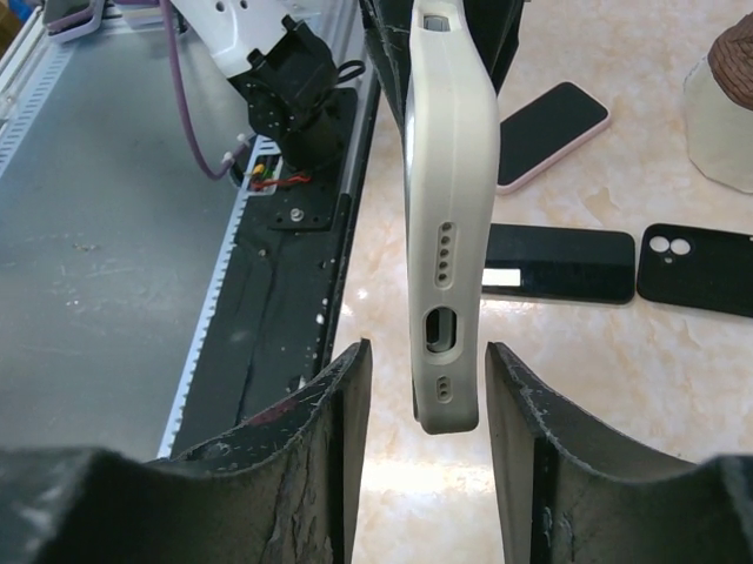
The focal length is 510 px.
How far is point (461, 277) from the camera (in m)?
0.09
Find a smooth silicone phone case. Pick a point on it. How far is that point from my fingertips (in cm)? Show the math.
Where the fingertips would meet: at (429, 355), depth ≈ 14.9 cm
Smooth silicone phone case: at (451, 114), depth ≈ 7.7 cm
Ahead = object depth - fingertip depth = 7.7 - 14.9 = -7.2 cm
Right of the fingertips ≈ 0.5 cm
Down from the fingertips ≈ -4.6 cm
Total distance = √(ahead² + right² + down²) = √((-7.2)² + 0.5² + (-4.6)²) = 8.6 cm
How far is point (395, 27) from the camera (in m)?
0.15
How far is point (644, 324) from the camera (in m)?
0.43
